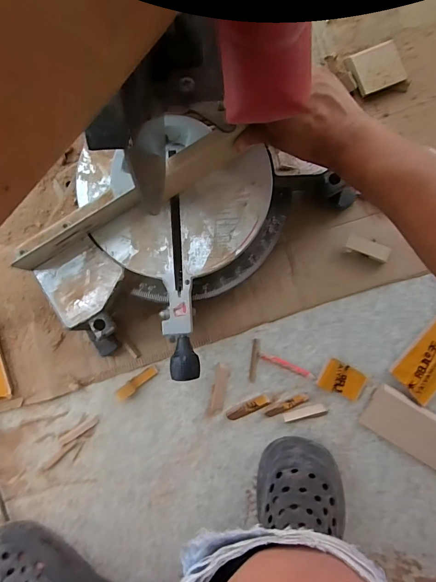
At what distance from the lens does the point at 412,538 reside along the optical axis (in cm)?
53.0

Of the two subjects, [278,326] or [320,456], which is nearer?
[320,456]

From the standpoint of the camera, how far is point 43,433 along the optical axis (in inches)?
21.57

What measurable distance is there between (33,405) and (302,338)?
1.396 feet

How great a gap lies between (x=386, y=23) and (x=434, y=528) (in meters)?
0.755

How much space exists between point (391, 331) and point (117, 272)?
418 millimetres

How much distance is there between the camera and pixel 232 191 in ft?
1.562

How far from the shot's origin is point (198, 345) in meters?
0.540

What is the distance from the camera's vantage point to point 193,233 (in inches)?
18.68

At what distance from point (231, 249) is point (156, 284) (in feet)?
0.385

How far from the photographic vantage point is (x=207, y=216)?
474 mm

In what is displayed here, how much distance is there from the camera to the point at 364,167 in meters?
0.342

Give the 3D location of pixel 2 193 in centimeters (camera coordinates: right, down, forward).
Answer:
(-5.3, -2.4, 8.8)

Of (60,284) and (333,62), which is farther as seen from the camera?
(333,62)

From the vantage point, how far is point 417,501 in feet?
1.739

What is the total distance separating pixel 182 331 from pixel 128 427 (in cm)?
19.8

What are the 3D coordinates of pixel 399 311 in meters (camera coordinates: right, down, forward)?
(0.283, 0.033, 0.557)

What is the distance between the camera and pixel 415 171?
0.999 ft

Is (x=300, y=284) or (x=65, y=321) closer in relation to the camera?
(x=65, y=321)

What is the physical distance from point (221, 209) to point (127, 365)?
0.273m

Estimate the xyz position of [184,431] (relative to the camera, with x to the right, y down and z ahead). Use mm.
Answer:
(-51, 214, 545)
